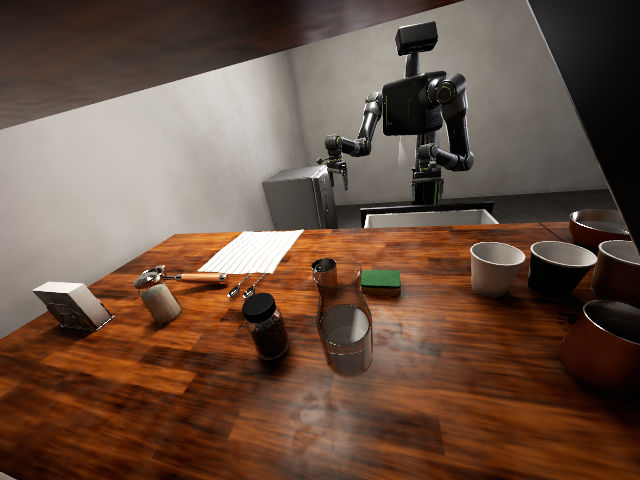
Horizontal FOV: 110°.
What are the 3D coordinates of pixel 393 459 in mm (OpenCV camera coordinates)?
(96, 288, 296)

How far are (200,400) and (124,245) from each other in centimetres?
99.0

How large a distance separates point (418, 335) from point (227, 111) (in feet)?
6.54

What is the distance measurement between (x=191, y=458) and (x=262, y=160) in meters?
2.25

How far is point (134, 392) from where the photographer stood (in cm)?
43.5

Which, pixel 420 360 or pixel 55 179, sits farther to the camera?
pixel 55 179

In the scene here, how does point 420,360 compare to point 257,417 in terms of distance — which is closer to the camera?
point 257,417

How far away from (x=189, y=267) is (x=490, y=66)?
3561 mm

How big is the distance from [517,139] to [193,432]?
12.772ft

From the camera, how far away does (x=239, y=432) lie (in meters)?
0.35

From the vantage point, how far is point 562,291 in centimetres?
45.0

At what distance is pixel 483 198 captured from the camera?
312.5 centimetres

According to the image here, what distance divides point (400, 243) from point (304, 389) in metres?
0.53

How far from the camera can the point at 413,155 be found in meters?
3.14

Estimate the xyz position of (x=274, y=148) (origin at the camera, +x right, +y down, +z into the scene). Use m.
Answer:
(-0.502, -1.009, 2.494)

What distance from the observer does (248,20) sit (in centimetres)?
13.1

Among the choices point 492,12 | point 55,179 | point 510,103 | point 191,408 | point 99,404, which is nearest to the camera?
point 191,408

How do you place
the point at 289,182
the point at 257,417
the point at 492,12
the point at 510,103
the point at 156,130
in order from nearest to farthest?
the point at 257,417, the point at 156,130, the point at 289,182, the point at 492,12, the point at 510,103

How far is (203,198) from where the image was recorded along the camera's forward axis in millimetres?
1514

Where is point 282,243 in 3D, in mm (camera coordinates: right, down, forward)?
(-147, 14, 887)

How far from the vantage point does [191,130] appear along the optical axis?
1.43m

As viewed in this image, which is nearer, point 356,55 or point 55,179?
point 55,179

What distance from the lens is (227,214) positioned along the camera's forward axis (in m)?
1.74
